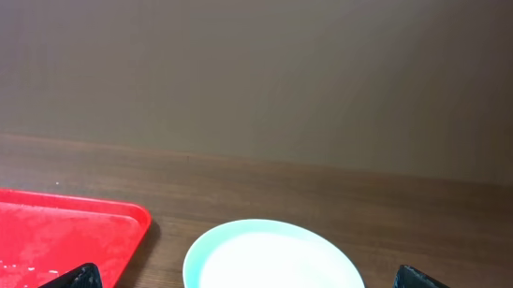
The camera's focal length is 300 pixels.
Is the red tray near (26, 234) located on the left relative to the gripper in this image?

Yes.

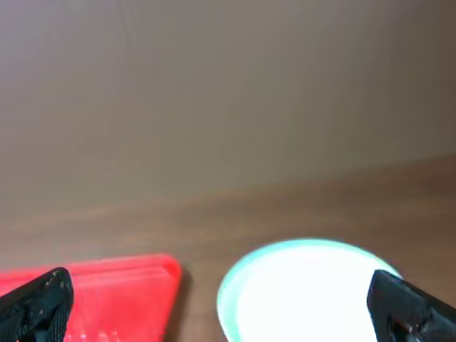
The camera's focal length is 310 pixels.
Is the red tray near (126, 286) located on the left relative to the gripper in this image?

Yes.

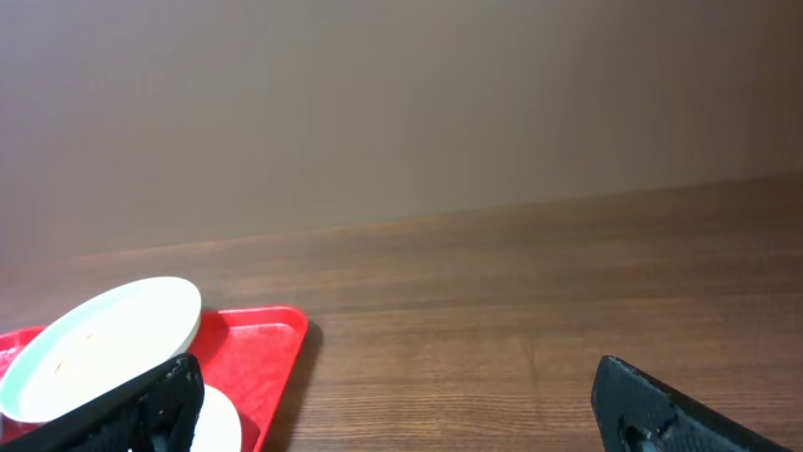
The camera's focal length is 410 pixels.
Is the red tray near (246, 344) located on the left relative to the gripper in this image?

Yes.

